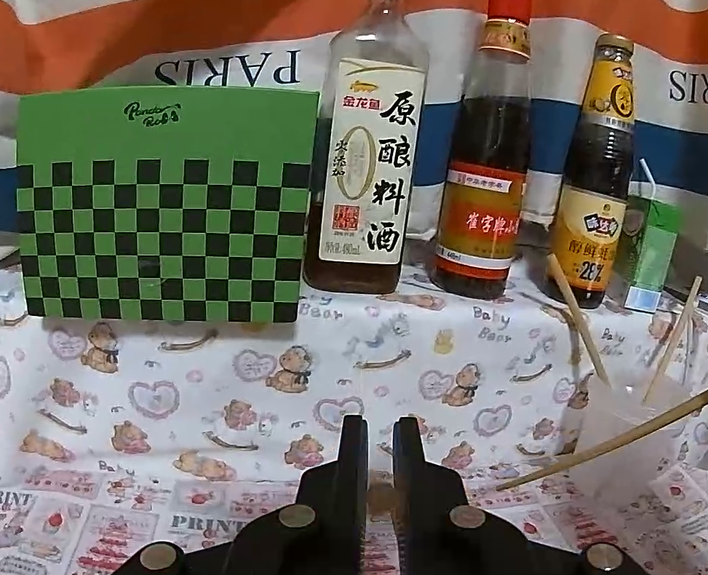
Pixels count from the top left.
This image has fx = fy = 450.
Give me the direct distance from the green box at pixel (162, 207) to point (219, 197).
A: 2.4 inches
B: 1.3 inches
B
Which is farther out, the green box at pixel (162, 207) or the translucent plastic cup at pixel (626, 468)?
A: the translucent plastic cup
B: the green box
A
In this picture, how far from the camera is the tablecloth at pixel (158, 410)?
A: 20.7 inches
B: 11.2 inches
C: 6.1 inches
B
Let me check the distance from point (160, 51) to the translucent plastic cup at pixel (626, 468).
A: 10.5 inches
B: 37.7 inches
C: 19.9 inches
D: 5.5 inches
C
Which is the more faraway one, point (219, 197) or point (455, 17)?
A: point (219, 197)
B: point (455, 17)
B
